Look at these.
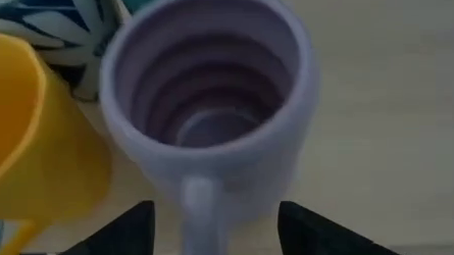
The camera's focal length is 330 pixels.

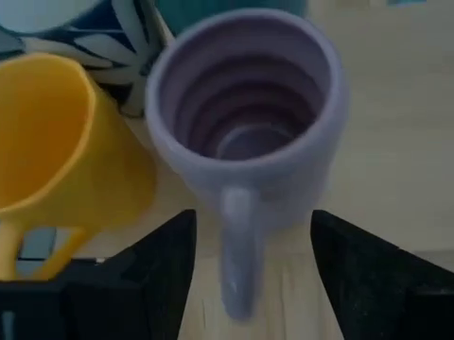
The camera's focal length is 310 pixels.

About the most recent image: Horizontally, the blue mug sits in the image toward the left.
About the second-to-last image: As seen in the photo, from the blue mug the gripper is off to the right.
